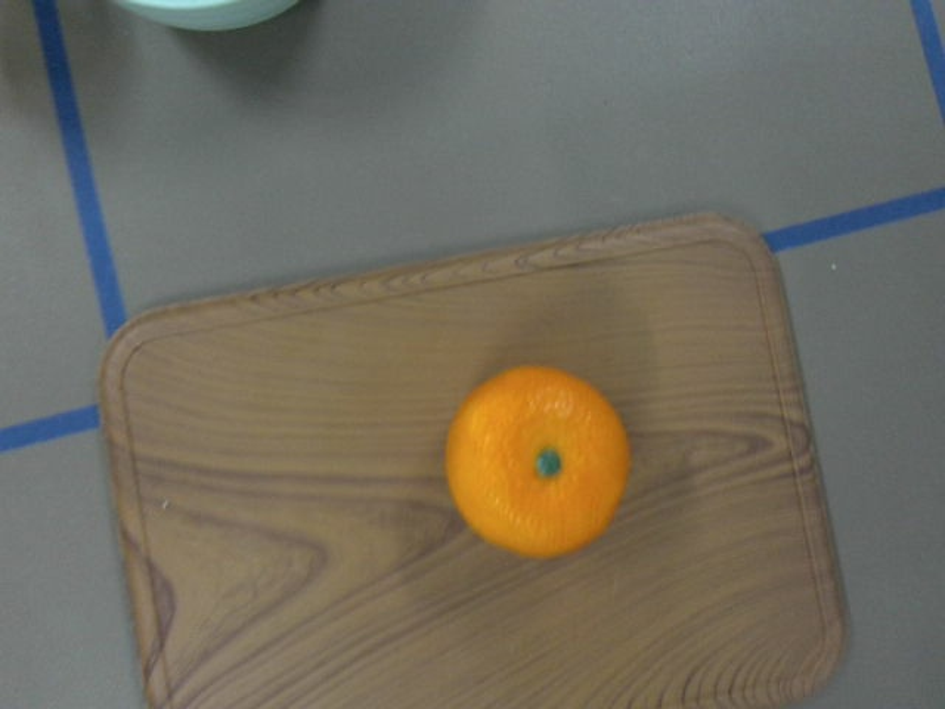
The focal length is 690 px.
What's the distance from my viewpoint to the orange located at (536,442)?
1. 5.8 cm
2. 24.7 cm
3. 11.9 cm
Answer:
2
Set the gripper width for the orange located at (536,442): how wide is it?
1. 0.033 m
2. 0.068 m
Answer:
2
